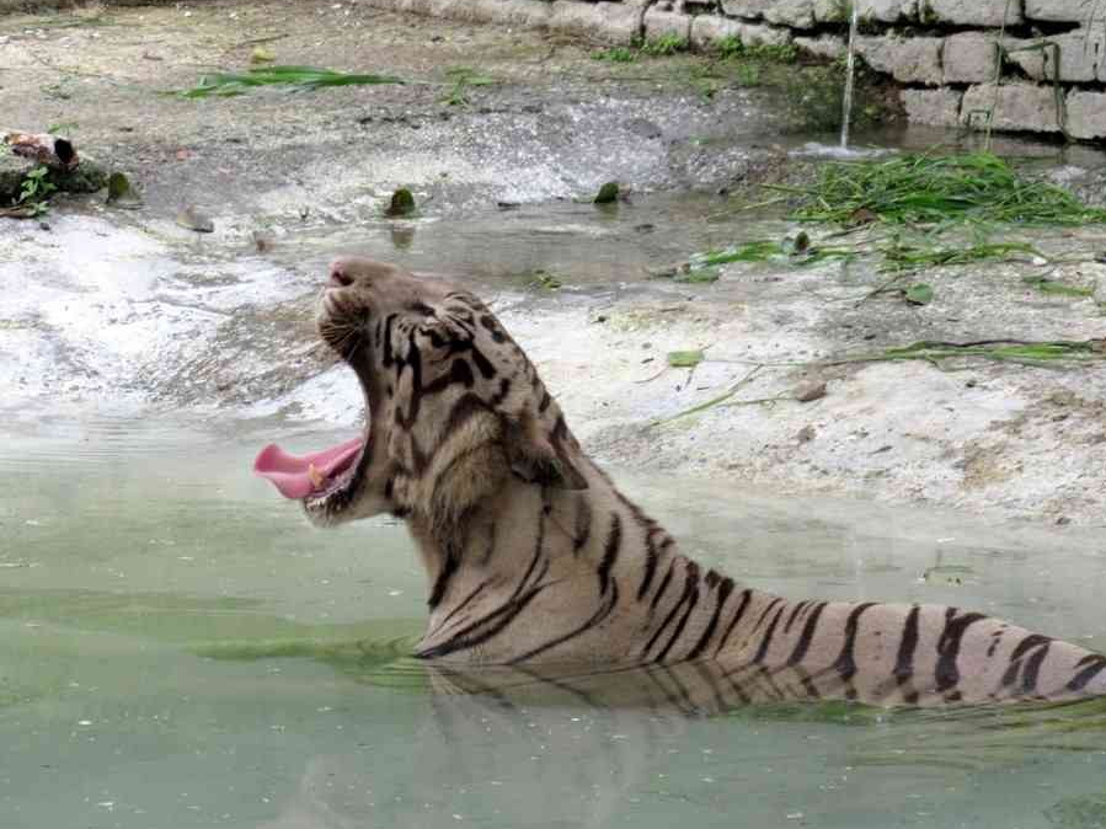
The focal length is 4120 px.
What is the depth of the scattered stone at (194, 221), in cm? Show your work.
Opposite edges: (178, 211), (214, 231)
Physical size: about 18.2 cm
Size in pixels = sqrt((214 - 178)^2 + (231 - 211)^2) = 41 px
Distance = focal length * physical size / size in pixels = 4120 * 18.2 / 41 = 1828.9 cm
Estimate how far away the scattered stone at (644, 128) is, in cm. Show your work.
Opposite edges: (626, 121), (663, 136)
Physical size: about 21.1 cm
Size in pixels = sqrt((663 - 626)^2 + (136 - 121)^2) = 40 px
Distance = focal length * physical size / size in pixels = 4120 * 21.1 / 40 = 2173.3 cm
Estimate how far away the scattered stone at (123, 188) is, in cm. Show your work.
Opposite edges: (122, 171), (122, 208)
Physical size: about 16.1 cm
Size in pixels = 208 - 171 = 37 px
Distance = focal length * physical size / size in pixels = 4120 * 16.1 / 37 = 1792.8 cm
